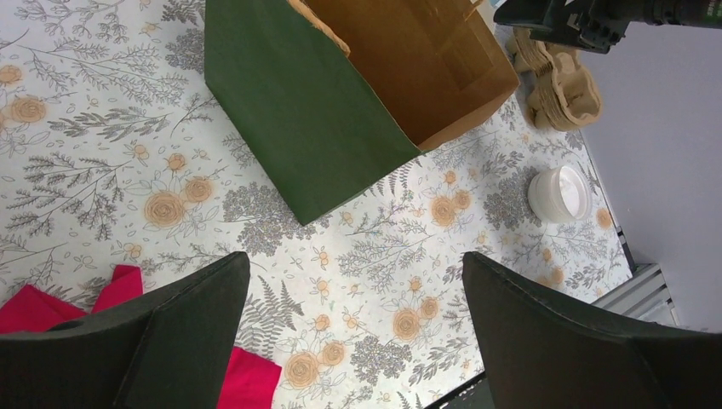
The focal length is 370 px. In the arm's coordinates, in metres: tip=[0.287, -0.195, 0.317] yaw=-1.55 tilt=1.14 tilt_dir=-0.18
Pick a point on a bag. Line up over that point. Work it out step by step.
Bag: at (337, 117)
Spot straight below the gripper: (254, 279)
Error right in the image ≈ 0.019 m
Error up in the image ≈ 0.104 m
Image right, in the arm's axes = (cos(yaw), sin(yaw)) = (cos(-1.55), sin(-1.55)) = (0.021, -1.000)
Image up, in the arm's axes = (-sin(yaw), cos(yaw)) = (1.000, 0.021)
Move = error right * image right + error up * image up = 0.019 * (0.021, -1.000) + 0.104 * (1.000, 0.021) = (0.104, -0.017) m
Target = tip + move = (0.287, -0.195) + (0.104, -0.017) = (0.391, -0.212) m
Length of the move = sqrt(0.104^2 + (-0.017)^2) = 0.105 m
Lined up before the move (within 0.02 m)? 0.105 >= 0.02, so no
